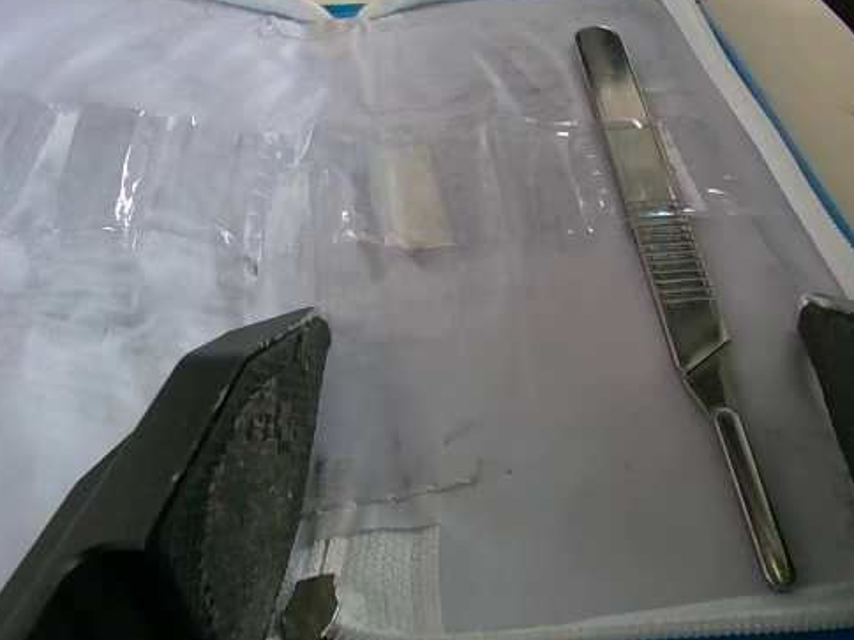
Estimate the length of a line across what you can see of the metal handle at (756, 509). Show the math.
Real size ≈ 2.3 cm
Endpoints: (720, 408), (784, 587)
Apparent size = √((784 − 720)² + (587 − 408)²) = 190 px
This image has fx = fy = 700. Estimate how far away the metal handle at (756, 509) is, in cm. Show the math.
Depth = focal length × real size ÷ apparent size = 700 × 2.3 ÷ 190 = 8.5 cm
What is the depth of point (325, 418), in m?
0.096
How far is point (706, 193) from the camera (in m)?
0.121
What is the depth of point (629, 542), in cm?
8.0
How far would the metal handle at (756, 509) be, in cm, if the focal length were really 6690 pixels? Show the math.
Depth = focal length × real size ÷ apparent size = 6690 × 2.3 ÷ 190 = 81.0 cm
